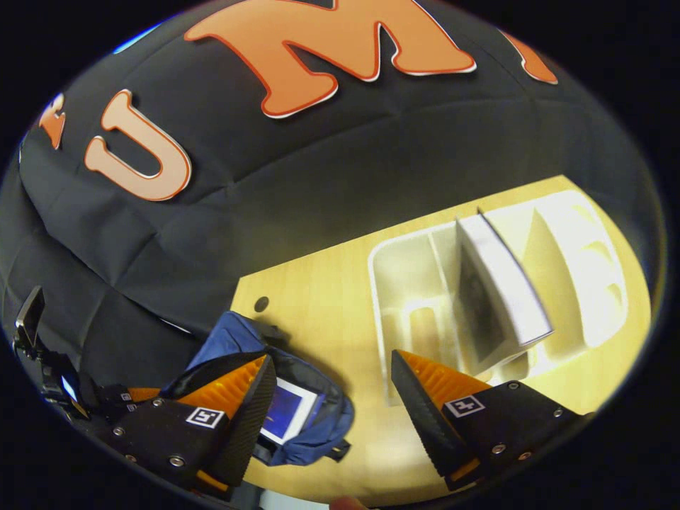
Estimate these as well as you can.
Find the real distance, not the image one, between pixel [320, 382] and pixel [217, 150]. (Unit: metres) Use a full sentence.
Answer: Measured point to point, pixel [320, 382] and pixel [217, 150] are 0.509 metres apart.
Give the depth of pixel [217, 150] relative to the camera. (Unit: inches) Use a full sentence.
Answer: The distance from the camera to pixel [217, 150] is 12.7 inches.
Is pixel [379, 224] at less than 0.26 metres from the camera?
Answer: No.
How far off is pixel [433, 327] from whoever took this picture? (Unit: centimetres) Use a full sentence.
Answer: Pixel [433, 327] has a depth from the camera of 35.5 centimetres.
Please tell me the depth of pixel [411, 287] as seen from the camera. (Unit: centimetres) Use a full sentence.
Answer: Looking through the camera, pixel [411, 287] is about 37.6 centimetres away.
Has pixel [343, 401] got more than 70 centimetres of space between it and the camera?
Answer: No.
